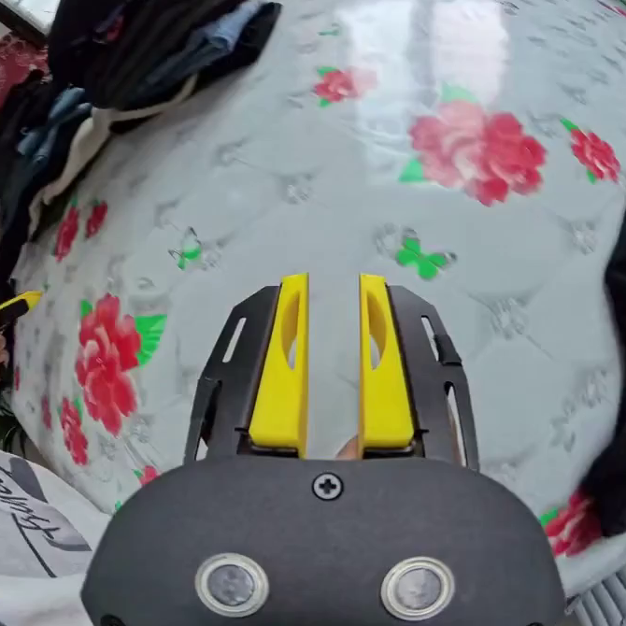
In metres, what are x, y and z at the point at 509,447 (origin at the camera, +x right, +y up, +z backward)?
(0.203, -0.146, -0.211)

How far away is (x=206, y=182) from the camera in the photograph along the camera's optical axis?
14.34 inches

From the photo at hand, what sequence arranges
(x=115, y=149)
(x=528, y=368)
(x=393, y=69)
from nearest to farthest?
(x=528, y=368) → (x=393, y=69) → (x=115, y=149)

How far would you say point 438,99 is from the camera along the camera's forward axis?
267 millimetres

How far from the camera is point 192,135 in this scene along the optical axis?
397 mm

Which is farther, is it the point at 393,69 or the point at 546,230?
the point at 393,69

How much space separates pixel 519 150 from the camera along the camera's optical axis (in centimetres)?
23.3

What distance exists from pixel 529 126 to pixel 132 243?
675 millimetres

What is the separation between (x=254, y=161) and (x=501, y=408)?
1.449ft

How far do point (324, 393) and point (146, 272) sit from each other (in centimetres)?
34.2

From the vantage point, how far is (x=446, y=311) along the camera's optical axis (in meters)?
0.25

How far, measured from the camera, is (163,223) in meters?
0.38

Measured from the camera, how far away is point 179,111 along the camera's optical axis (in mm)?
428

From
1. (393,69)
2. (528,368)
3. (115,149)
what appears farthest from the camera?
(115,149)

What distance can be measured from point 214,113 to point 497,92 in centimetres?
49.5

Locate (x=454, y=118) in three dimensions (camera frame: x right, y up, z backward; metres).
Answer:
(0.191, 0.256, -0.259)

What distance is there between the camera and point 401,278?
0.860 feet

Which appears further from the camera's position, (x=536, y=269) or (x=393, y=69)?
(x=393, y=69)

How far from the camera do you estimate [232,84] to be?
389mm

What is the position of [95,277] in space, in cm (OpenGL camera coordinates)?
(-45.5, 6.2, -43.8)

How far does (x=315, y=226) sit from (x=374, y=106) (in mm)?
205

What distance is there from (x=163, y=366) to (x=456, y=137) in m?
0.51

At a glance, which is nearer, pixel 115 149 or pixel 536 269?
pixel 536 269
